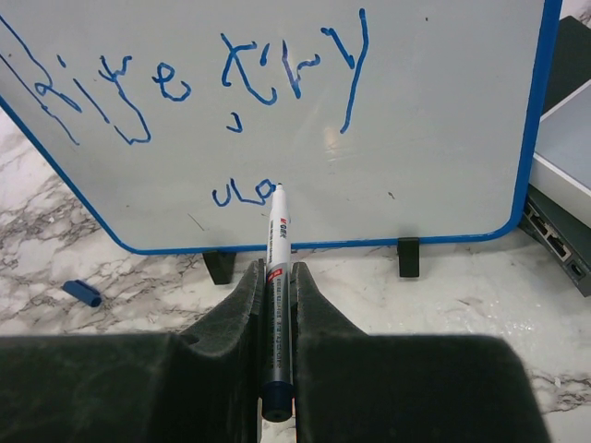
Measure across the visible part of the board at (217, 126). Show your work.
True size ≈ 30.2 cm
Edges: (19, 126), (536, 126)
Size in the image = 536 − 19 = 517 px
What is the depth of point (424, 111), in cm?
17.9
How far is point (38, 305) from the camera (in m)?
0.345
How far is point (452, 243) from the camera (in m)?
0.234
